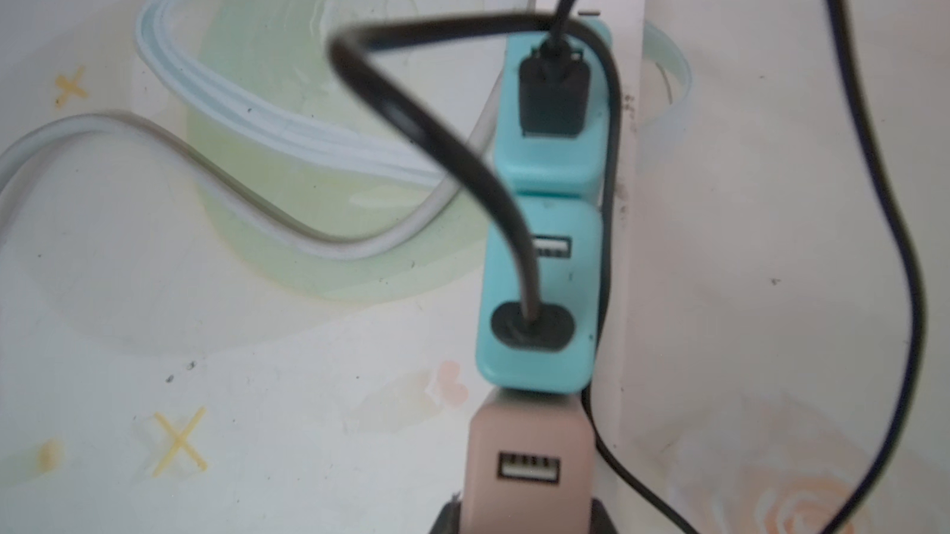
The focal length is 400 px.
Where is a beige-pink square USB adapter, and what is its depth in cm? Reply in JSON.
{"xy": [524, 461], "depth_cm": 8.5}
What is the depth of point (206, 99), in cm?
19.5
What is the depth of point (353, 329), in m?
0.166
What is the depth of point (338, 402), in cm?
16.2
